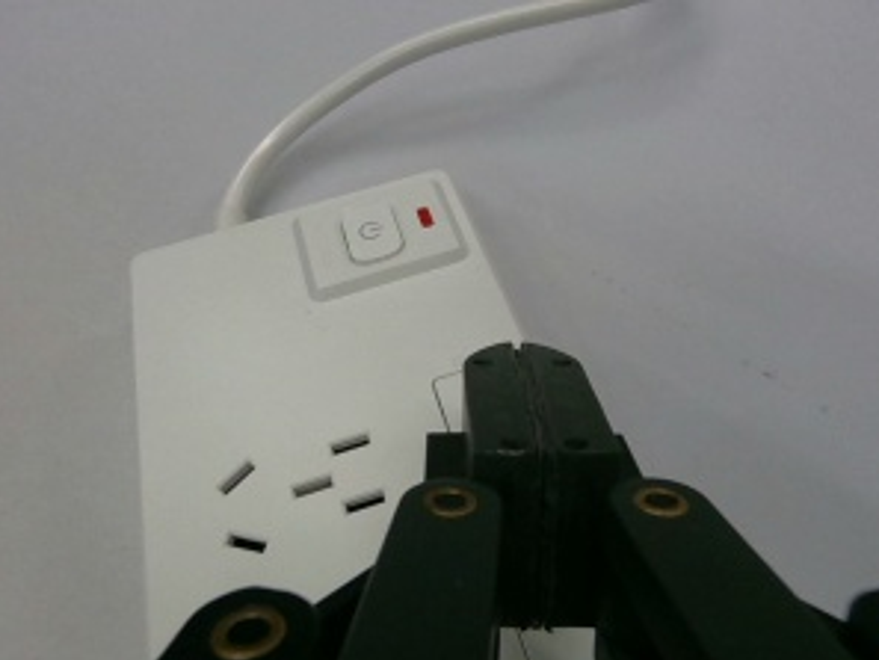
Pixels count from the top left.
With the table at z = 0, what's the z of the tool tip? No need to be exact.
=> 4 centimetres
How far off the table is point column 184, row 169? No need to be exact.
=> 0 centimetres
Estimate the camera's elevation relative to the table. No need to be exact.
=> 14 centimetres
